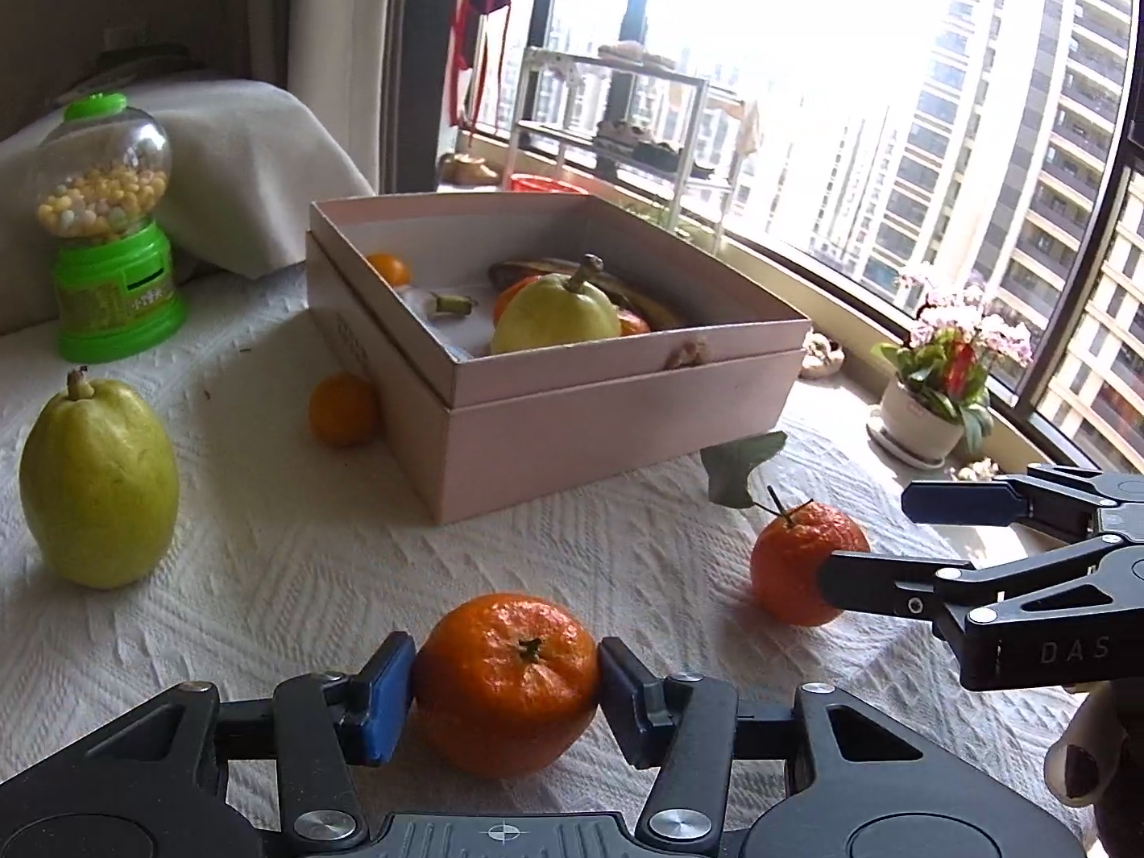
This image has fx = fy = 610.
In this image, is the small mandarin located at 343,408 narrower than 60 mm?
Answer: yes
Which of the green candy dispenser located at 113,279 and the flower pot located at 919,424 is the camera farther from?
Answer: flower pot
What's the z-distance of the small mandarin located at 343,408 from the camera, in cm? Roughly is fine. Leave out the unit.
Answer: 24
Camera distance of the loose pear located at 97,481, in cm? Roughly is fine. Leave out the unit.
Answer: 15
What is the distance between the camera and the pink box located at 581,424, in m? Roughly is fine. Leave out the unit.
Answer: 0.22
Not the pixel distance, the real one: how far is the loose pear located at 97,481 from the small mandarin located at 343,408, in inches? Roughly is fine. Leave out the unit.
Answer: 4
